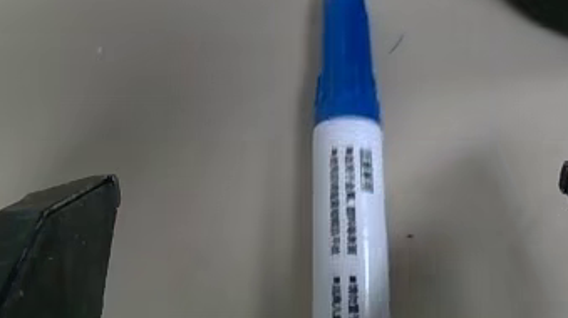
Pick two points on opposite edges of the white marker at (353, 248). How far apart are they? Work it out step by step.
Real size ≈ 1.2 cm
Endpoints: (312, 248), (387, 248)
Size in the image = 387 - 312 = 75 px
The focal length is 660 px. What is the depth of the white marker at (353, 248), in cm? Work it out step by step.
Distance from the camera = focal length × real size / size in the image = 660 × 1.2 / 75 = 10.6 cm
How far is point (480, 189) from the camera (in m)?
0.122
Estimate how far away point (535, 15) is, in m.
0.136
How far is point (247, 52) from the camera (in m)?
0.145
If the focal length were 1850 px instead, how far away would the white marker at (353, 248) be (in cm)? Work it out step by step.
Distance from the camera = focal length × real size / size in the image = 1850 × 1.2 / 75 = 29.6 cm
